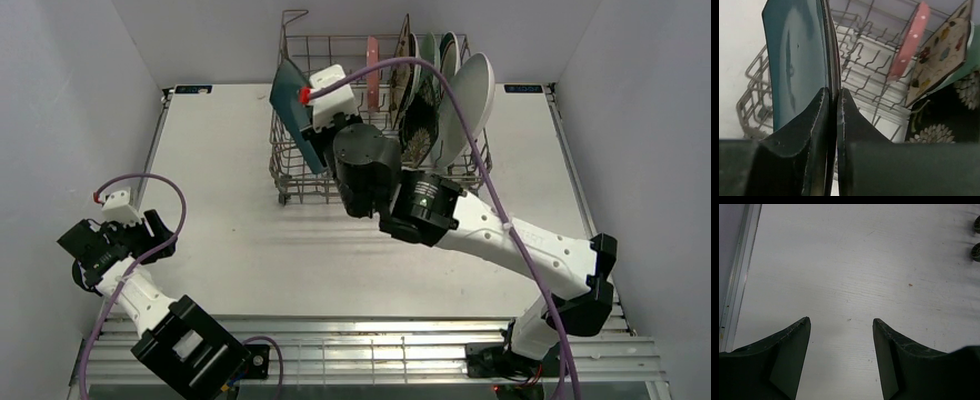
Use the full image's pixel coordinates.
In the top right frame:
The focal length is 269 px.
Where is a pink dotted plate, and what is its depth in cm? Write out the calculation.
Pixel: (907, 44)
Edge pixels: (893, 80), (927, 4)
Apparent size = sqrt((927 - 893)**2 + (80 - 4)**2) = 83 px
True size ~ 17.7 cm
Distance = focal length * true size / apparent size = 269 * 17.7 / 83 = 57.4 cm
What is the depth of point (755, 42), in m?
0.69
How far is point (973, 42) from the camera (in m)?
0.58
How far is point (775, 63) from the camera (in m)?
0.25
